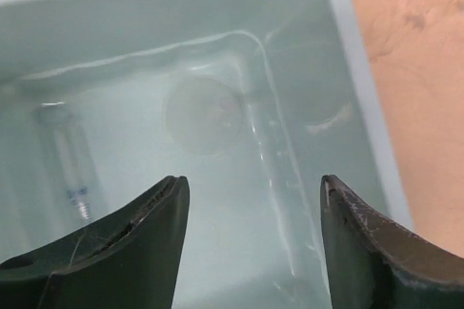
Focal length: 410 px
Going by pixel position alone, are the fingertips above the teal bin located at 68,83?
No.
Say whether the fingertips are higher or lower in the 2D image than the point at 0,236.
Higher.
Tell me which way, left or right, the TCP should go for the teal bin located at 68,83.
Left.
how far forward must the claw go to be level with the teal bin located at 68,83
12.5 centimetres.
